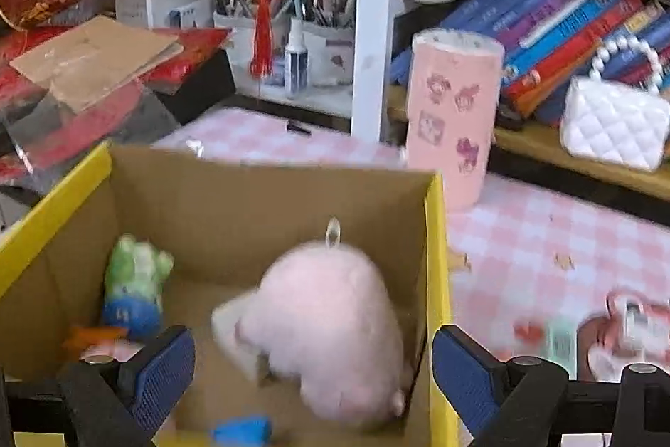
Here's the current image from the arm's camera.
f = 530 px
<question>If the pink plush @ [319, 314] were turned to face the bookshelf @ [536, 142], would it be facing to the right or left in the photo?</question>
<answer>right</answer>
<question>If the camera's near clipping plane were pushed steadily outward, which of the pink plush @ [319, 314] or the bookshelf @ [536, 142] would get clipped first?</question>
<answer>the pink plush</answer>
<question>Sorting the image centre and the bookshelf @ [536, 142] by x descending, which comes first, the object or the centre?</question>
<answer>the object</answer>
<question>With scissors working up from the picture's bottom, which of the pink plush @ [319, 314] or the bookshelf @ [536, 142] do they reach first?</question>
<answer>the pink plush</answer>
